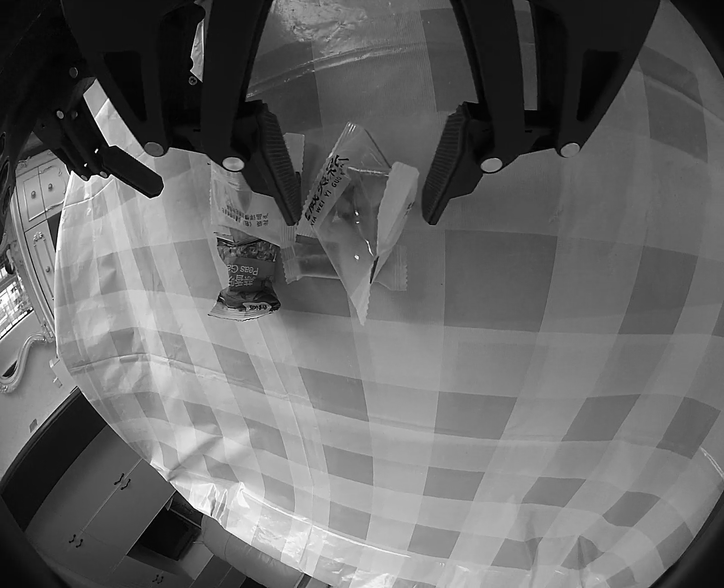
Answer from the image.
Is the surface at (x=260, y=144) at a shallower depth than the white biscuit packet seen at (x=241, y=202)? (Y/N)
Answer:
Y
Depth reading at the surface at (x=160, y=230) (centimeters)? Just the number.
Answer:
21.1
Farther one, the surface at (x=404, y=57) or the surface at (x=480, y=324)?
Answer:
surface at (x=480, y=324)
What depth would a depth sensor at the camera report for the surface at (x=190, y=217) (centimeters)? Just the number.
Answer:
18.7
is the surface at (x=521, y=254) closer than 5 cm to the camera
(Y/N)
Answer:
N
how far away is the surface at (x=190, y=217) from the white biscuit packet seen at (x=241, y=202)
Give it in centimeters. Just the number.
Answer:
8.7
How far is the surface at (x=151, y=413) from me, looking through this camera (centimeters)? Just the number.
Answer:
33.4
